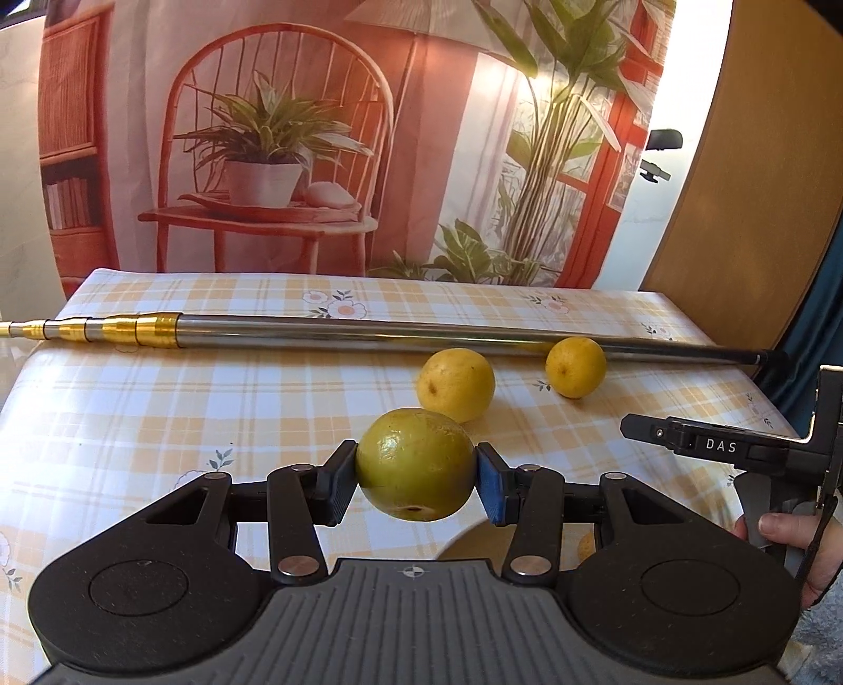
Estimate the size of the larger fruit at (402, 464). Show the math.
Real size: about 3.9 cm
Endpoints: (356, 464), (475, 464)
Size in pixels = 475 - 356 = 119 px
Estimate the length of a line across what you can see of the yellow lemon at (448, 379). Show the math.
Real size: about 5.4 cm
Endpoints: (422, 368), (492, 398)
Size in pixels = sqrt((492 - 422)^2 + (398 - 368)^2) = 76 px
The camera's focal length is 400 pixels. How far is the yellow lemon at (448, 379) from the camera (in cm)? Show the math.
Depth = focal length * real size / size in pixels = 400 * 5.4 / 76 = 28.4 cm
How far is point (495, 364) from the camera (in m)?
0.36
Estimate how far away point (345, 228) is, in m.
0.69
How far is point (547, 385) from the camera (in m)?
0.36
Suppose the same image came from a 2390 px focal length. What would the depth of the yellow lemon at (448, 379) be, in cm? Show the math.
Depth = focal length * real size / size in pixels = 2390 * 5.4 / 76 = 169.8 cm
